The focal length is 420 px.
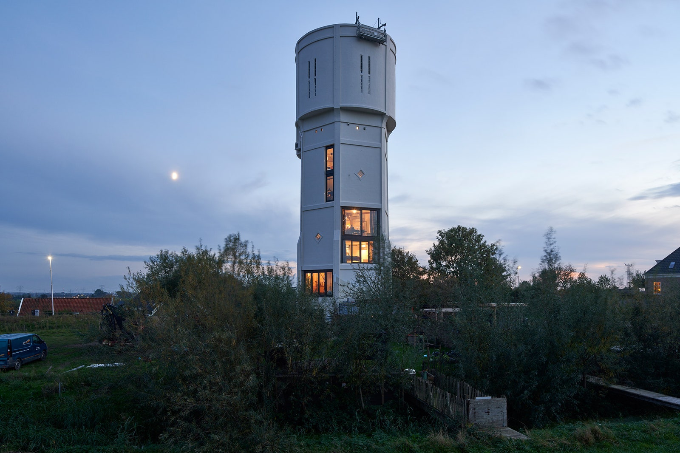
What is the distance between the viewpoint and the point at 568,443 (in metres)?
8.85

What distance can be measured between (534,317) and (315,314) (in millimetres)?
7323

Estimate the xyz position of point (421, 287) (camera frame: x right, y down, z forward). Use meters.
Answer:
(5.82, 4.36, 30.12)

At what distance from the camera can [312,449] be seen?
9164 mm

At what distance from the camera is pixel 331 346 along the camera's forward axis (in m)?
11.4

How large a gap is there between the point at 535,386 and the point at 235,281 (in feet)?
29.9

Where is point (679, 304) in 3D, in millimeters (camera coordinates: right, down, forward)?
(12127, 2802, 15055)

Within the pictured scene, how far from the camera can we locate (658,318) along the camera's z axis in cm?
1516

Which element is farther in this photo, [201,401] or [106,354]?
[106,354]

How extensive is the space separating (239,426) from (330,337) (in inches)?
127

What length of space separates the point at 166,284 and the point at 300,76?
1943 cm

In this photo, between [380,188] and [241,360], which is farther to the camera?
[380,188]

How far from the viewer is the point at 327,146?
3222 centimetres

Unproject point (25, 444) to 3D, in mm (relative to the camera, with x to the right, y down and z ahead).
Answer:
(-6846, 4747, 9164)

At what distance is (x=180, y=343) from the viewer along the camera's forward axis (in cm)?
959

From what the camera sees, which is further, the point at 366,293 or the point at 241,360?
the point at 366,293

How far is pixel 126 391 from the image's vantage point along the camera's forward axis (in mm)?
12586

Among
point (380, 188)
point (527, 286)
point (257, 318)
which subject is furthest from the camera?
point (380, 188)

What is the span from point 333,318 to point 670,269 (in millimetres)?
44868

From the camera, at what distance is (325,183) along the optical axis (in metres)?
32.1

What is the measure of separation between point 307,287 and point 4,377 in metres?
11.7

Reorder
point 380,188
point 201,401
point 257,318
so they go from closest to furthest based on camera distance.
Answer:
point 201,401
point 257,318
point 380,188

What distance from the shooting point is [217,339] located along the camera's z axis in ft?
30.9
